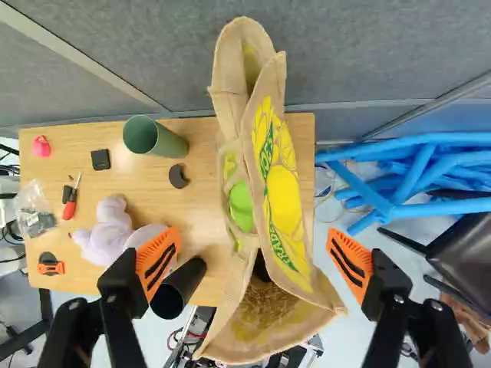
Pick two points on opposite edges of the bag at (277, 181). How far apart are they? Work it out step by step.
Physical size ≈ 39.7 cm
Edges: (268, 355), (284, 54)
Apparent size = sqrt((284 - 268)^2 + (355 - 54)^2) = 301 px
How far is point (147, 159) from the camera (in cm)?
59.7
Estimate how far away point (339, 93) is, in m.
0.496
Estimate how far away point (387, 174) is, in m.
1.166
